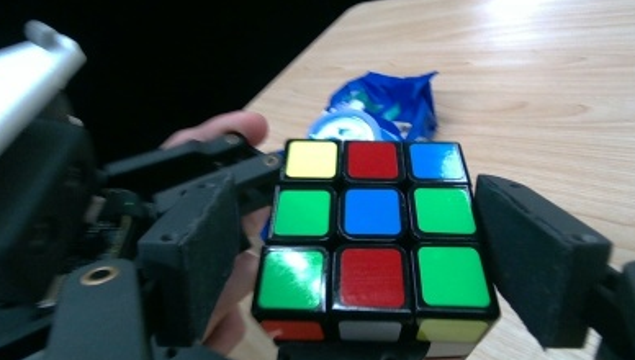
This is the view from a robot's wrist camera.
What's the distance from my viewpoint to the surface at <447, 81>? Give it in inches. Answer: roughly 14.0 in
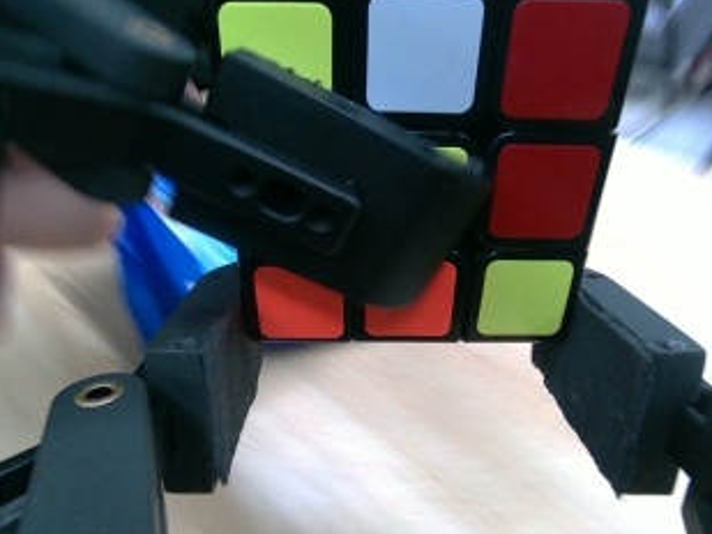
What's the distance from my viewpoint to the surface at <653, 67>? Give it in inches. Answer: roughly 114.7 in
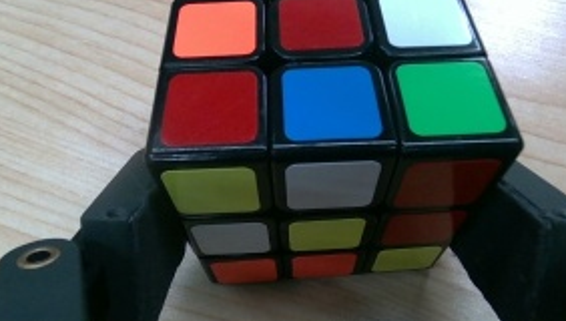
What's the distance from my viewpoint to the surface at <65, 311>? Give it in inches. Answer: roughly 2.0 in
